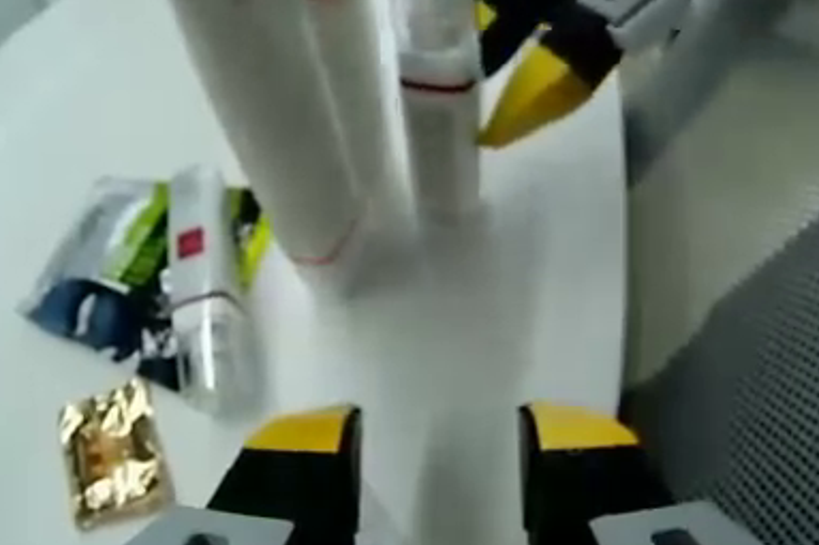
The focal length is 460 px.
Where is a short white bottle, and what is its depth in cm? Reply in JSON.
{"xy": [441, 95], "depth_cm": 15.8}
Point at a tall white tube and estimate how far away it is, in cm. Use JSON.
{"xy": [257, 52], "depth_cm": 10.3}
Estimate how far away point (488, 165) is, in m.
0.243
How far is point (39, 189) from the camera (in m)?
0.266
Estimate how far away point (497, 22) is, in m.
0.177
